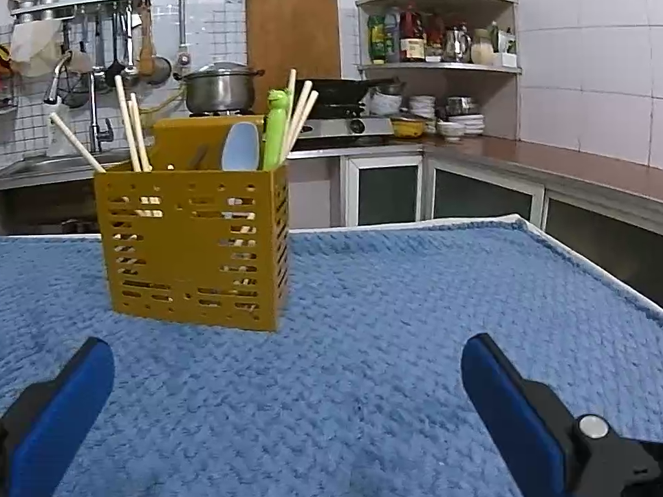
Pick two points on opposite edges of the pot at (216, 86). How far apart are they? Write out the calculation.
Actual size ≈ 23.2 cm
Edge pixels: (185, 89), (253, 86)
Size in pixels = sqrt((253 - 185)^2 + (89 - 86)^2) = 68 px
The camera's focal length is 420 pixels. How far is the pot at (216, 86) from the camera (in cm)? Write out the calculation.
Depth = focal length * actual size / size in pixels = 420 * 23.2 / 68 = 143.3 cm
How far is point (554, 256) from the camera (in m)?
0.451
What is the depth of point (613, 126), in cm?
117.5
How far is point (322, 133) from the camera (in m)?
1.394
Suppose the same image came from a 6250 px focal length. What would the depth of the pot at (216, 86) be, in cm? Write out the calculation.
Depth = focal length * actual size / size in pixels = 6250 * 23.2 / 68 = 2132.4 cm
